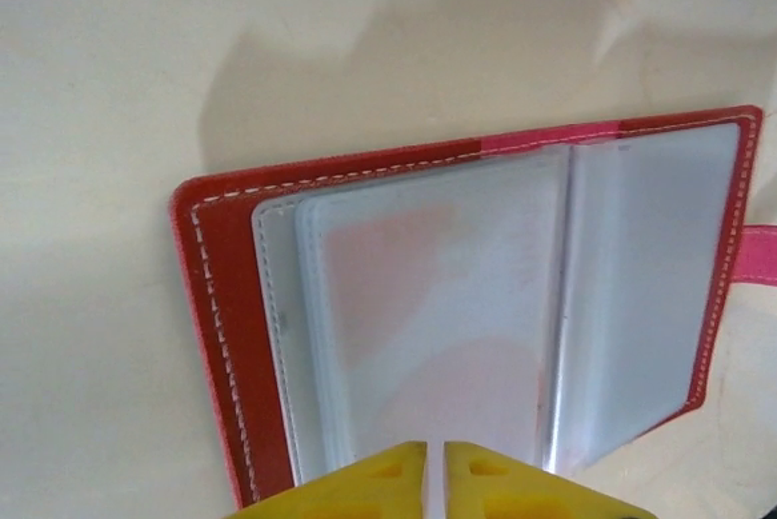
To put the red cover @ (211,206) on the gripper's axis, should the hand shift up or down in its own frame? To aim directly at the red cover @ (211,206), the end effector must shift, in its own frame, up.
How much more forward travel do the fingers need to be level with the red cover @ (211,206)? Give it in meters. The fingertips would draw level with the red cover @ (211,206) after a forward move of 0.009 meters.
